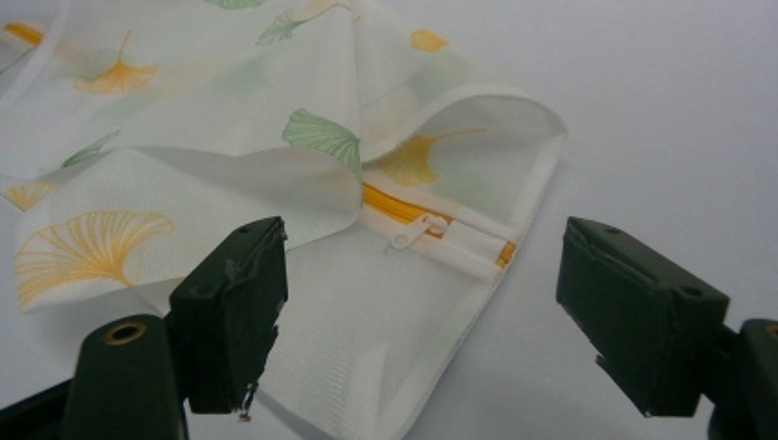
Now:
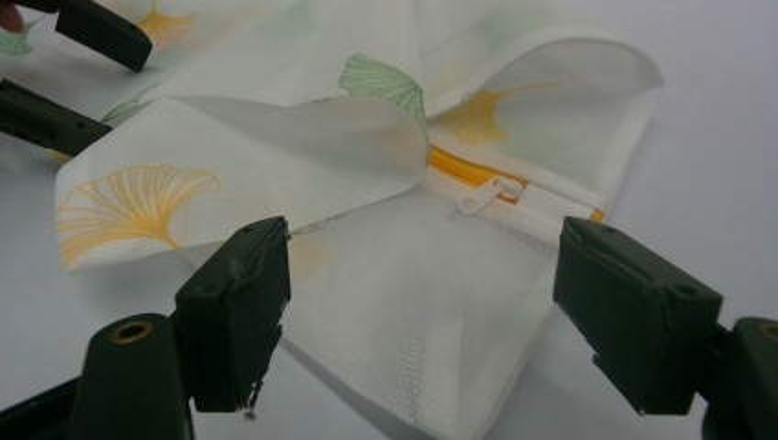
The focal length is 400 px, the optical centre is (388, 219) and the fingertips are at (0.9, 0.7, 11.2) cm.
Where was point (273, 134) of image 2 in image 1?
[222, 180]
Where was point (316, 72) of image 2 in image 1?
[263, 125]
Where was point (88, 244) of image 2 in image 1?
[46, 285]
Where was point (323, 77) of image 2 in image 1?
[269, 130]
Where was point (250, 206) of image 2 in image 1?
[201, 246]
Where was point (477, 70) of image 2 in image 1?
[409, 120]
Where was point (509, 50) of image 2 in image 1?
[435, 103]
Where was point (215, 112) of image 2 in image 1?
[170, 161]
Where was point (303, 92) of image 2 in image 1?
[251, 144]
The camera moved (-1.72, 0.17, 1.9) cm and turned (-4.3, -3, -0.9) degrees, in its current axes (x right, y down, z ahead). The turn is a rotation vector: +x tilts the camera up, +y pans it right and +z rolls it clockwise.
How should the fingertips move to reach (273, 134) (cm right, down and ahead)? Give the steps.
In image 1: (222, 180)
Lens distortion: small
Corrected for the turn = (222, 180) rotated by (4.3, 3, 0.9) degrees = (245, 148)
Parallax in x = 245 − 273 = -28 px
Pixels from centre = 245 − 388 = -143 px
Depth = (focal length × move right − pixels from centre × move ahead) / parallax = (400 × (-1.72) − (-143) × 1.9) / (-28) = (-688 − (-271.7)) / (-28) = -416.3 / (-28) = 14.9 cm
Right of the camera = (x − centre x) × depth / focal length = (273 − 388) × 14.9 / 400 = -4.3 cm
Down from the camera = (y − centre y) × depth / focal length = (134 − 219) × 14.9 / 400 = -3.2 cm
From the fingertips = (right, down, depth) − fingertips = (-4.3, -3.2, 14.9) − (0.9, 0.7, 11.2) = (-5.2, -3.9, 3.7) cm
Between the fingers? no
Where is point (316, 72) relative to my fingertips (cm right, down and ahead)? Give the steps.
In image 1: (263, 125)
Lens distortion: small
Corrected for the turn = (263, 125) rotated by (4.3, 3, 0.9) degrees = (285, 93)
Parallax in x = 285 − 316 = -31 px
Pixels from centre = 285 − 388 = -103 px
Depth = (focal length × move right − pixels from centre × move ahead) / parallax = (400 × (-1.72) − (-103) × 1.9) / (-31) = (-688 − (-195.7)) / (-31) = -492.3 / (-31) = 15.9 cm
Right of the camera = (x − centre x) × depth / focal length = (316 − 388) × 15.9 / 400 = -2.9 cm
Down from the camera = (y − centre y) × depth / focal length = (72 − 219) × 15.9 / 400 = -5.8 cm
From the fingertips = (right, down, depth) − fingertips = (-2.9, -5.8, 15.9) − (0.9, 0.7, 11.2) = (-3.8, -6.5, 4.7) cm
Between the fingers? no
